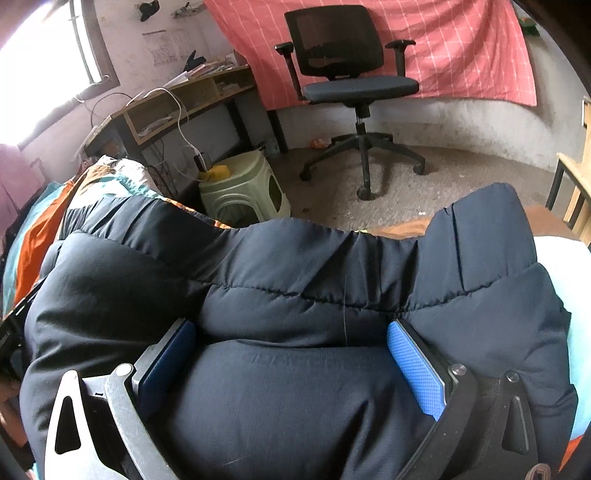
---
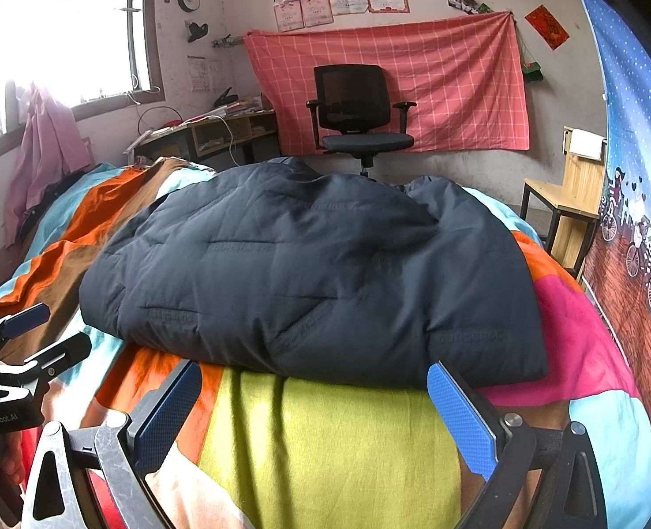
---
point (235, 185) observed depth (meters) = 0.269
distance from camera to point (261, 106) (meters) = 1.635
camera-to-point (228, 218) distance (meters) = 0.224
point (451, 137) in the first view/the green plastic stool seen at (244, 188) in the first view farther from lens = point (451, 137) in the first view
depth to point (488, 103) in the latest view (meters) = 1.359
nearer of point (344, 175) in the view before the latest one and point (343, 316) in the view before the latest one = point (343, 316) in the view before the latest one
